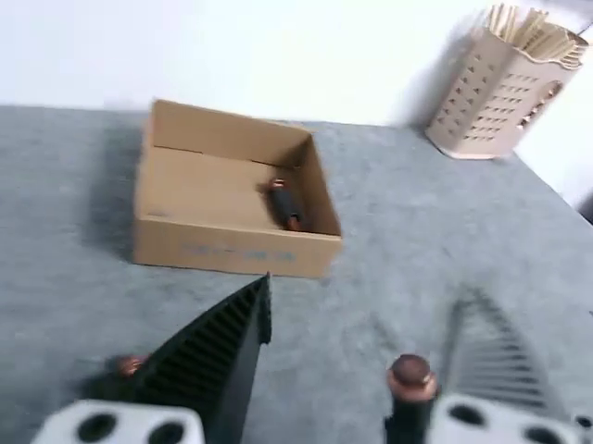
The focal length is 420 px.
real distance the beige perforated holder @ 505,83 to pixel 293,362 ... 44.2 cm
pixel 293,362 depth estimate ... 29.5 cm
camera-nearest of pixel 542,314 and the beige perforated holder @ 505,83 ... Pixel 542,314
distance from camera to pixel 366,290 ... 36.3 cm
